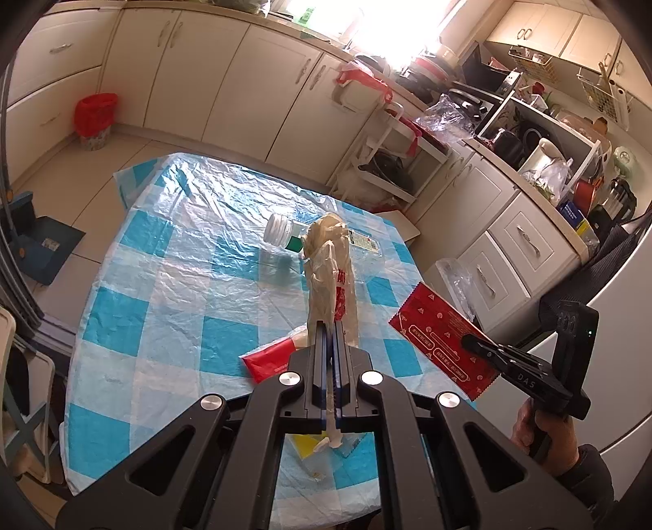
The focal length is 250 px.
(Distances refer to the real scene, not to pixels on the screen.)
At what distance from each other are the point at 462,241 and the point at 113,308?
3.549ft

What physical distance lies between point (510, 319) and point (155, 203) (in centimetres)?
99.1

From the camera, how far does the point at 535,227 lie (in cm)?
62.8

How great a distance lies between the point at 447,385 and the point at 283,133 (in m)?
1.225

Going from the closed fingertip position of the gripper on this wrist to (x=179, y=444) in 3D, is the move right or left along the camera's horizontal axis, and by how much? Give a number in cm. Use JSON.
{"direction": "left", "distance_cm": 4.0}

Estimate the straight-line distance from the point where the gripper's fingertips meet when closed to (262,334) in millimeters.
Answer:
128

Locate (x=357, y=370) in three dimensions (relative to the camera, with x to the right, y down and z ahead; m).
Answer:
(0.012, 0.039, 0.087)

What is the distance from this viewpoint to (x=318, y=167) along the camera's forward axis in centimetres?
128.5

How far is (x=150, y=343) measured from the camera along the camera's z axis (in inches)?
6.64

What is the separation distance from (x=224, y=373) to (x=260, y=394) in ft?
0.481

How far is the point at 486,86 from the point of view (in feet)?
3.494

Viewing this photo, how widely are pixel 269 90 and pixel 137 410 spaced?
4.065ft

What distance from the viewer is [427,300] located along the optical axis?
0.274m

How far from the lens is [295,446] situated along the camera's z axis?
0.551 ft

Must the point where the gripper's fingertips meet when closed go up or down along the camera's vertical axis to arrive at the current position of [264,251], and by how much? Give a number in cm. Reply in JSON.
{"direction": "up", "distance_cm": 5.3}

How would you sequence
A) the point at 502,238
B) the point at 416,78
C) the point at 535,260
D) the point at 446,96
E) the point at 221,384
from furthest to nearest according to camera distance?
the point at 416,78 > the point at 446,96 > the point at 502,238 > the point at 535,260 > the point at 221,384

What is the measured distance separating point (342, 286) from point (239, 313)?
0.149 meters

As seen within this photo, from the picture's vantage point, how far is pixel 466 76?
1102mm

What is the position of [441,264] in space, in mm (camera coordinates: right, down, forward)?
(446, -2, 878)

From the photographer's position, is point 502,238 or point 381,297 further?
point 502,238

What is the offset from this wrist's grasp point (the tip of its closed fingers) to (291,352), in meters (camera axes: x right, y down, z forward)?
(-0.031, 0.048, 0.097)

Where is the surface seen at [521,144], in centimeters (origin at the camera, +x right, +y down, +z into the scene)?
(101.7, -62.4, 87.8)

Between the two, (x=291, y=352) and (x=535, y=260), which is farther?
(x=535, y=260)

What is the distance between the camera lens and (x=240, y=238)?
0.307 metres

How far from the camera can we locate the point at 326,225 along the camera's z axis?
0.145 meters

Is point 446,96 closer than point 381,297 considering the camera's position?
No

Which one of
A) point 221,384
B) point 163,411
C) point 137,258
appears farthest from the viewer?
point 137,258
